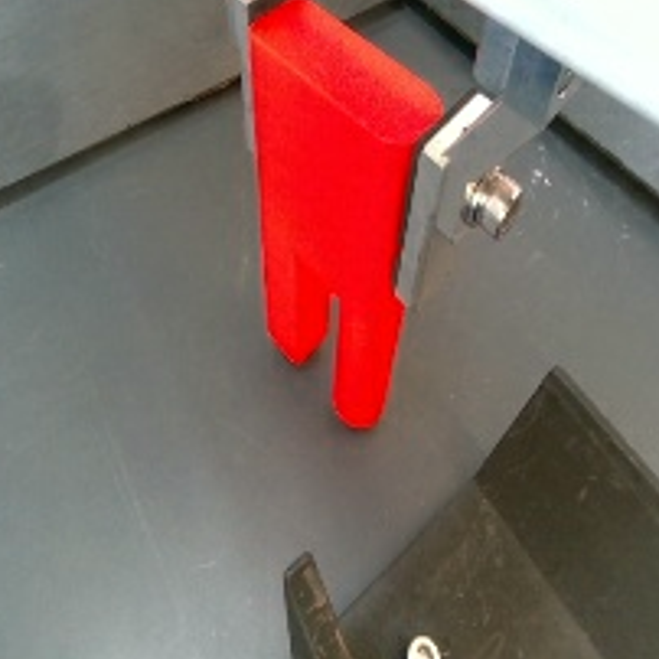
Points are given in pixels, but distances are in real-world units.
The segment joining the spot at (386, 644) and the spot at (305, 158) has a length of eleven centimetres.
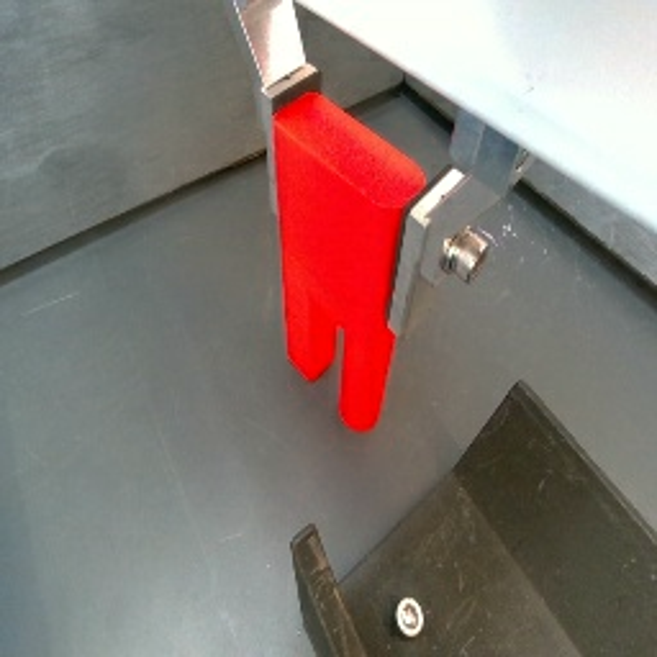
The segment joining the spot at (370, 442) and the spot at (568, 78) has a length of fourteen centimetres.
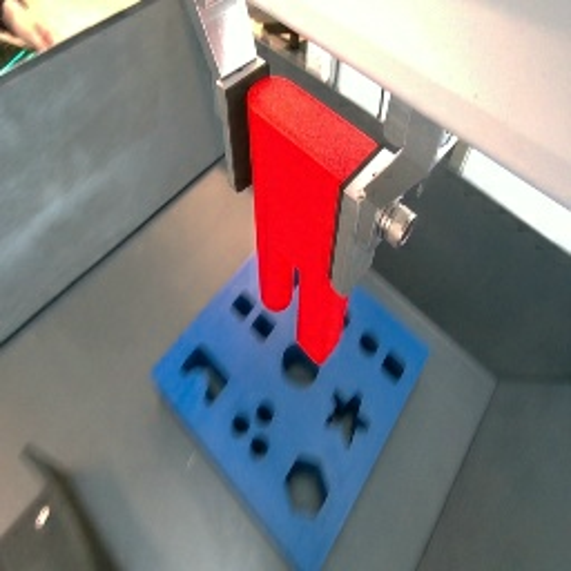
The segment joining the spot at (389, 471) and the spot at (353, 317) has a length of fourteen centimetres.
